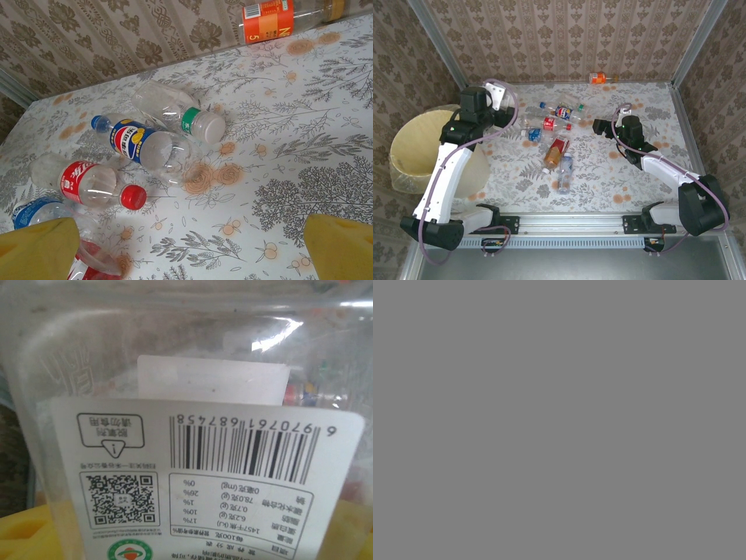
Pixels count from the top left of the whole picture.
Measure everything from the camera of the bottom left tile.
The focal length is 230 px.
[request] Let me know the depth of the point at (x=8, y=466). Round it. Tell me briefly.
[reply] 0.49 metres.
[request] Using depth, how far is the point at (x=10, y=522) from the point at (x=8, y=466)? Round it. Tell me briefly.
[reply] 0.54 metres or so.
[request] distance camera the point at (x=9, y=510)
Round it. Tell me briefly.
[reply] Estimated at 0.46 metres.
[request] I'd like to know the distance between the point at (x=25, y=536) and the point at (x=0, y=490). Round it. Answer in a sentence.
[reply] It's about 0.52 metres.
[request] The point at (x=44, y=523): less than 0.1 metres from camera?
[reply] yes
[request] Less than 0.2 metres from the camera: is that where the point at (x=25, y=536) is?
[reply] yes
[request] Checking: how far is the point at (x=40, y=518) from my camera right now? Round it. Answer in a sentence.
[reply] It's about 0.07 metres away.
